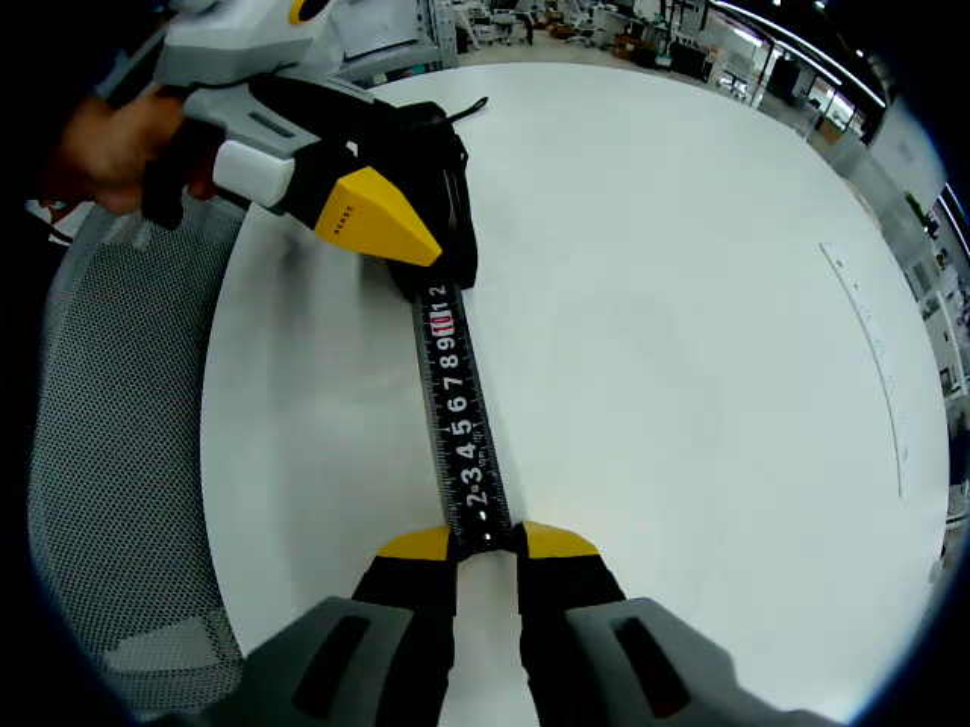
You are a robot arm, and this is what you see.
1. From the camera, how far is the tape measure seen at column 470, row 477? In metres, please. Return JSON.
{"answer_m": 0.119}
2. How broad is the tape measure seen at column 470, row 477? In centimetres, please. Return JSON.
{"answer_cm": 2.3}
